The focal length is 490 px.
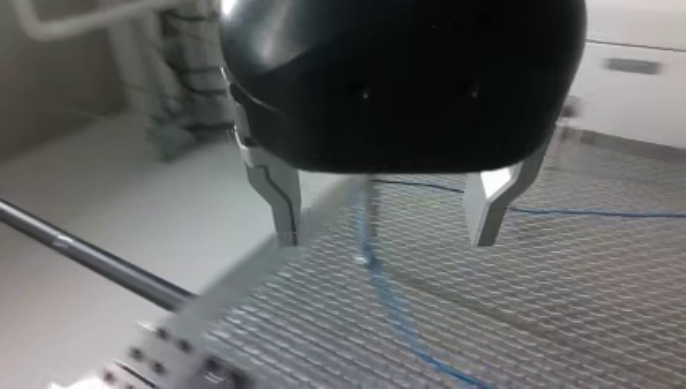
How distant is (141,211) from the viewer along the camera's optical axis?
1911mm

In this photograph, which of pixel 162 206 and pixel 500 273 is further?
pixel 162 206

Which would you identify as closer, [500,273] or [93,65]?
[500,273]

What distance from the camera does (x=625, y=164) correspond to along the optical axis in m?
0.74

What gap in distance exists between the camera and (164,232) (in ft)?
5.86

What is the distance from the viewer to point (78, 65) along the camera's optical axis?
253.5cm

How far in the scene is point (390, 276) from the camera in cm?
54.8

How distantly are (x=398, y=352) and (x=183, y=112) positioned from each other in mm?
2065

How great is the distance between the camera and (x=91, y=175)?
216.9 centimetres

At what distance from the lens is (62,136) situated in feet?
8.33

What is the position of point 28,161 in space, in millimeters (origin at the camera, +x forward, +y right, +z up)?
(2315, -1504, 228)

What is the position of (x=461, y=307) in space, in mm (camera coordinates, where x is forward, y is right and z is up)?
(506, 117, -100)

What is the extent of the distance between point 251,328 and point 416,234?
0.24 meters

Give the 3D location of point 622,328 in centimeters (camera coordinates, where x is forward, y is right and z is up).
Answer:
(47.9, 26.5, -11.5)

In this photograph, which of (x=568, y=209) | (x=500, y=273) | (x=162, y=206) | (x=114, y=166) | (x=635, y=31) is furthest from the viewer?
(x=114, y=166)

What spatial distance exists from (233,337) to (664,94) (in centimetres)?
112.2

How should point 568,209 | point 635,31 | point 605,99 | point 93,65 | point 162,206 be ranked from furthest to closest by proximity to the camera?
point 93,65 → point 162,206 → point 605,99 → point 635,31 → point 568,209

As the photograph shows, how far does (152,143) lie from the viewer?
2.21 m

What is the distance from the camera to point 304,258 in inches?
22.72

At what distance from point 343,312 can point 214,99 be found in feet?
6.61

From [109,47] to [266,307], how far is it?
2598mm

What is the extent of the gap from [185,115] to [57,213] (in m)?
0.68
